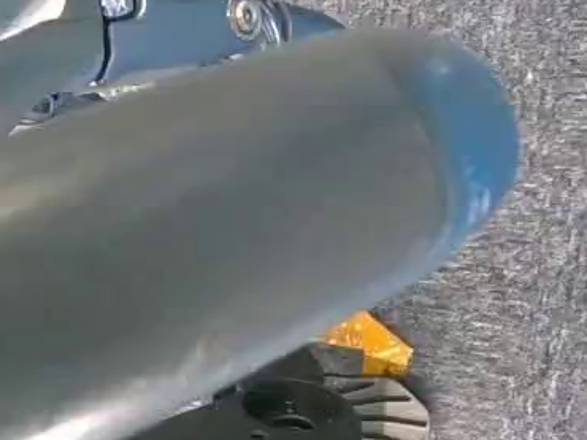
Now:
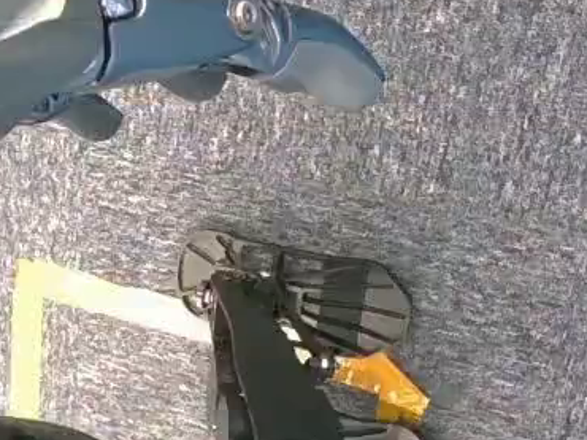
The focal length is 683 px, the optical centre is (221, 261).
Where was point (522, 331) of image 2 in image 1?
[495, 271]
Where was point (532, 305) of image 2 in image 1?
[501, 245]
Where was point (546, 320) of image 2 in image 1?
[517, 257]
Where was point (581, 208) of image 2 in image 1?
[539, 145]
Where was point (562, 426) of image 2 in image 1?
[542, 360]
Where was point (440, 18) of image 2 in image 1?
out of view
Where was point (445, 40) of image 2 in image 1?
out of view
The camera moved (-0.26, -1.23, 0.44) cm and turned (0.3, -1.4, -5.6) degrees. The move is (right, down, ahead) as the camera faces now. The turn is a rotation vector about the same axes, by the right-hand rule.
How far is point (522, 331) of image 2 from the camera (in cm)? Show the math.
In image 1: (495, 271)
Lens distortion: small
Corrected for the turn = (495, 271) rotated by (-0.3, 1.4, 5.6) degrees = (512, 302)
Shift in y = 302 - 331 = -29 px
Pixels from centre = 302 - 261 = 41 px
Depth = (focal length * move down - pixels from centre * move ahead) / shift = (683 * (-1.23) - 41 * 0.44) / (-29) = (-840.09 - 18.04) / (-29) = -858.13 / (-29) = 29.6 cm
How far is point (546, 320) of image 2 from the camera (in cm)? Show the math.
In image 1: (517, 257)
Lens distortion: small
Corrected for the turn = (517, 257) rotated by (-0.3, 1.4, 5.6) degrees = (536, 291)
Shift in y = 291 - 320 = -29 px
Pixels from centre = 291 - 261 = 30 px
Depth = (focal length * move down - pixels from centre * move ahead) / shift = (683 * (-1.23) - 30 * 0.44) / (-29) = (-840.09 - 13.2) / (-29) = -853.29 / (-29) = 29.4 cm
